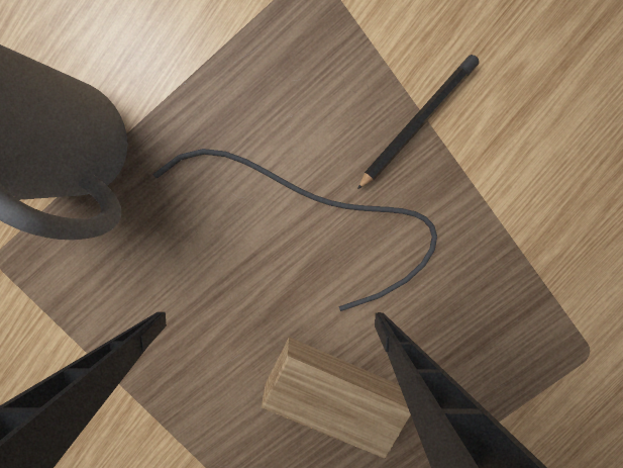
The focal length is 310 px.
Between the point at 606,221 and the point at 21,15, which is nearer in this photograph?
the point at 21,15

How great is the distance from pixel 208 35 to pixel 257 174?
90mm

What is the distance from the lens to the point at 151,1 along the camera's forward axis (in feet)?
0.627

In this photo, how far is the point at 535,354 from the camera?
24.1 centimetres

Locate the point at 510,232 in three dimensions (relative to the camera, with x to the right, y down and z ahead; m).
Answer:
(0.141, -0.001, 0.225)

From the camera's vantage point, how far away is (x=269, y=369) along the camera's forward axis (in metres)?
0.236

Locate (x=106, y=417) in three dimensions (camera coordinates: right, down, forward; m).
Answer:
(-0.157, 0.140, 0.238)

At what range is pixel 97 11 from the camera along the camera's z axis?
7.52 inches

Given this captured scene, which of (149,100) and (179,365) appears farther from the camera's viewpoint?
(179,365)

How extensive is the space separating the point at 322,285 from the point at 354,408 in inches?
3.32

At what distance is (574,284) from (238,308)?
24.5 cm

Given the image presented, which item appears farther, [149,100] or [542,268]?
[542,268]

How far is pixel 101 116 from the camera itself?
17.9 centimetres

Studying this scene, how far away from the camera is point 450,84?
19.8cm

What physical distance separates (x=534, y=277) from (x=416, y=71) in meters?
0.168

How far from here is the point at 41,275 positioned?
21.8cm

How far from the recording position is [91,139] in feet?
0.555
